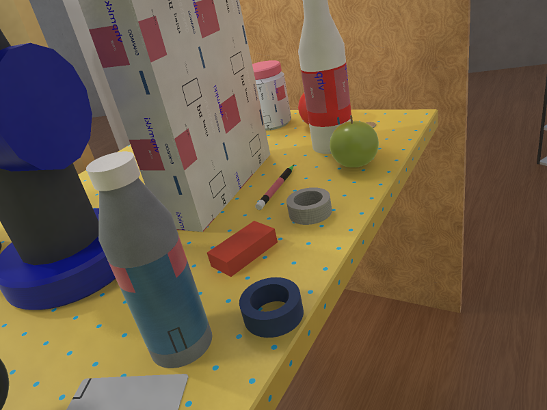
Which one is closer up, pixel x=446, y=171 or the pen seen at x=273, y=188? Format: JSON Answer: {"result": "pen seen at x=273, y=188"}
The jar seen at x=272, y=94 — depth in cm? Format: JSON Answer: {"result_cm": 72.0}
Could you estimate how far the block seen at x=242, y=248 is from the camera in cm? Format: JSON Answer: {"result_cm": 43.3}
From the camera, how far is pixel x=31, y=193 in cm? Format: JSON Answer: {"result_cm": 40.7}
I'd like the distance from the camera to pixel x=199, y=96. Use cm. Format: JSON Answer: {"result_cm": 48.9}
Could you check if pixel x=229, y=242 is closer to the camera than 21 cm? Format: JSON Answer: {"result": false}
